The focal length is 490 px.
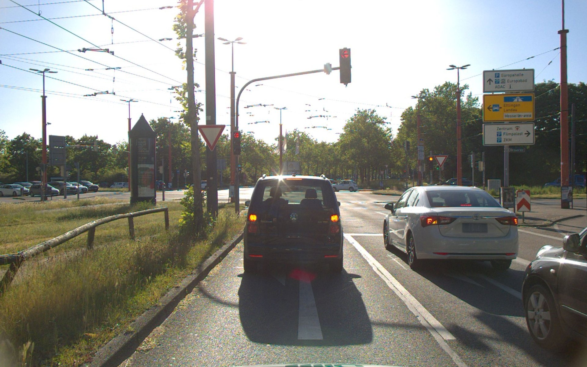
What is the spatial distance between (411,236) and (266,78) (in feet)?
32.9

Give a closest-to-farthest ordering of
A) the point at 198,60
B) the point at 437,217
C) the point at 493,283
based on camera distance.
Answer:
1. the point at 493,283
2. the point at 437,217
3. the point at 198,60

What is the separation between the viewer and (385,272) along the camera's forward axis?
8.37 m

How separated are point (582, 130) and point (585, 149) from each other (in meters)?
3.45

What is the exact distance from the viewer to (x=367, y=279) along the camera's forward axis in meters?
7.87

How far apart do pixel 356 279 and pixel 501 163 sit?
71.3 metres

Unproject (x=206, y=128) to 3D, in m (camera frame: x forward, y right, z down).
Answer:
(14.44, -2.69, -1.45)

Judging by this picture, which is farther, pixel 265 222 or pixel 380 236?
pixel 380 236

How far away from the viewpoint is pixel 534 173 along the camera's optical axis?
70.1 meters

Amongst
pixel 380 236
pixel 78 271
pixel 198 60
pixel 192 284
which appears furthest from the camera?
pixel 380 236

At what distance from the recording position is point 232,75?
39966 millimetres

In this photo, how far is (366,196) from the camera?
1817 inches

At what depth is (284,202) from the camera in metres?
9.83

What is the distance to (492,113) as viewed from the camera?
22.4 meters

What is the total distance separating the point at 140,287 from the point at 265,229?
236cm

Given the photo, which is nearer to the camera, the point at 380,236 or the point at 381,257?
the point at 381,257

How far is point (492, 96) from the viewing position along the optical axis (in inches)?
883

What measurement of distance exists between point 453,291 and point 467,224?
1.49 metres

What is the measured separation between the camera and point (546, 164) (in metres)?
66.6

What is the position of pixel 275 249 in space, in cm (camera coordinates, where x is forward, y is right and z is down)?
(790, -37, 105)

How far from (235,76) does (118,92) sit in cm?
1918

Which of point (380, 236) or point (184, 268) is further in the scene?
point (380, 236)

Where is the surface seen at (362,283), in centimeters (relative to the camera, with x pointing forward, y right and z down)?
(743, 97, 148)
